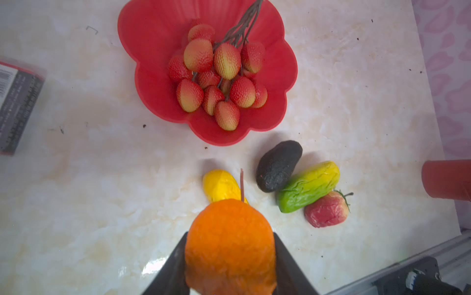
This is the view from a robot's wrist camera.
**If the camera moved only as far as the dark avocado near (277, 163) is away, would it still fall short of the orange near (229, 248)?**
no

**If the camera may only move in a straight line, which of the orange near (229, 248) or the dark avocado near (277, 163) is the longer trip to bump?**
the dark avocado

